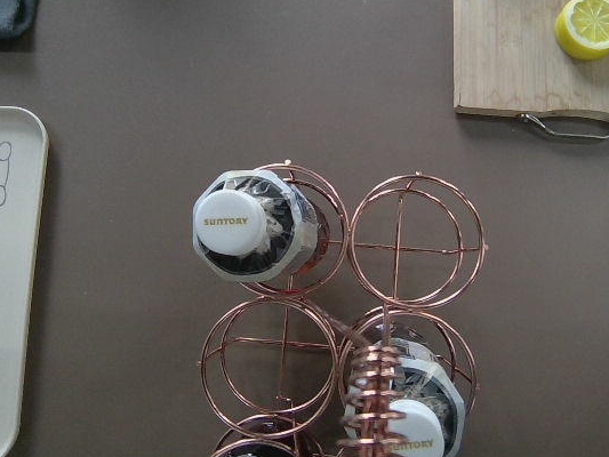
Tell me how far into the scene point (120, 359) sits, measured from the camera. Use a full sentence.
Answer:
The estimated depth of point (120, 359) from the camera is 45.8 centimeters.
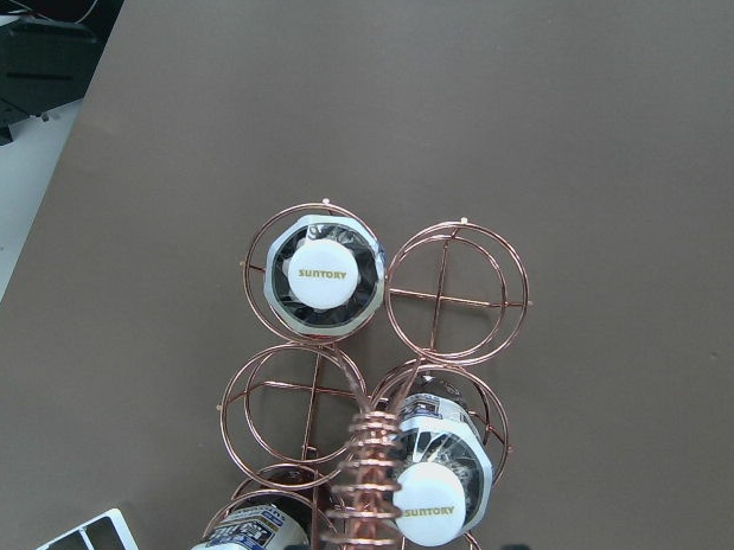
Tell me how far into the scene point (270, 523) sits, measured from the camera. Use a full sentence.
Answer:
The estimated depth of point (270, 523) from the camera is 31.4 centimeters.
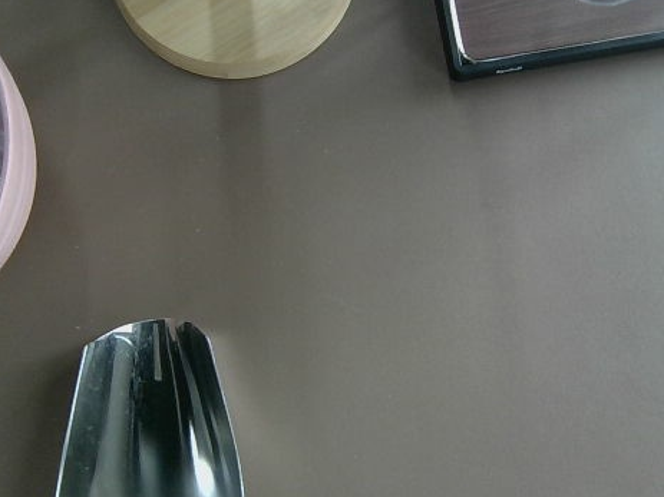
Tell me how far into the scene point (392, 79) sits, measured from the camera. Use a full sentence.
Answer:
The estimated depth of point (392, 79) from the camera is 40.9 centimeters.
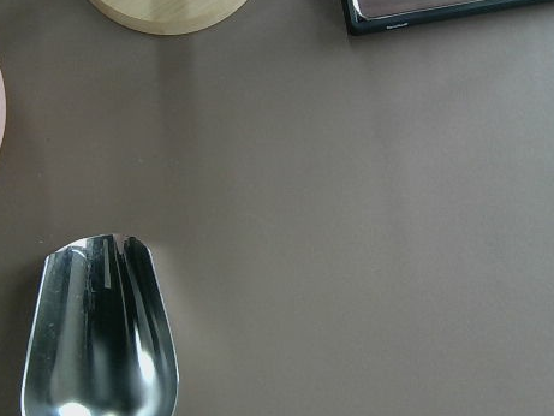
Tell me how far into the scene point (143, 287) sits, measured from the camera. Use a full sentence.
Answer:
The estimated depth of point (143, 287) from the camera is 37.4 centimeters.
